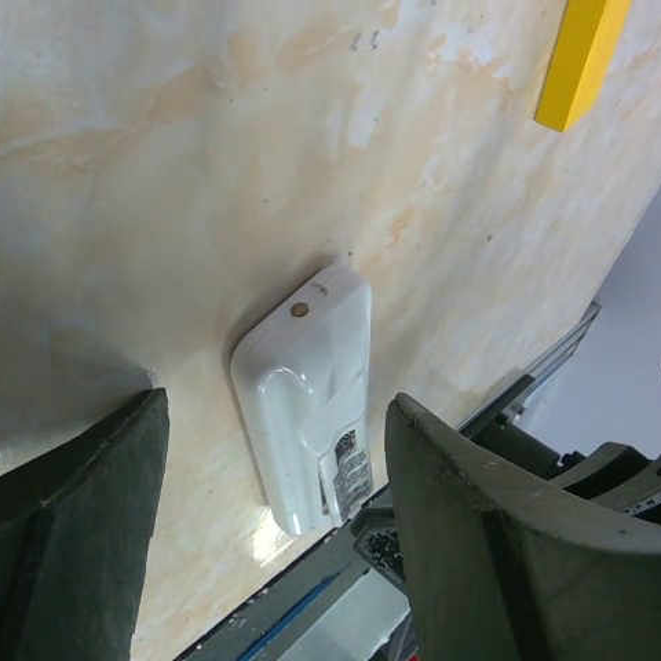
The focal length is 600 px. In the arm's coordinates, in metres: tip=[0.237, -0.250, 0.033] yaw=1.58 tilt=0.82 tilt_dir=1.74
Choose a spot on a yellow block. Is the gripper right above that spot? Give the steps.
Yellow block: pixel (558, 113)
Going straight down, the gripper lands at: (209, 362)
Offset right in the picture: about 0.171 m
Offset up in the picture: about 0.021 m
Picture right, in the arm's axes = (cos(yaw), sin(yaw)) = (cos(1.58), sin(1.58)) = (-0.009, 1.000)
Picture up, in the arm's axes = (-sin(yaw), cos(yaw)) = (-1.000, -0.009)
Move = offset right * picture right + offset up * picture up = 0.171 * (-0.009, 1.000) + 0.021 * (-1.000, -0.009) = (-0.023, 0.171) m
New position = tip + move = (0.237, -0.250) + (-0.023, 0.171) = (0.214, -0.079) m
Distance to move = sqrt((-0.023)^2 + 0.171^2) = 0.173 m
Lined up (within 0.02 m)? 0.173 >= 0.02, so no
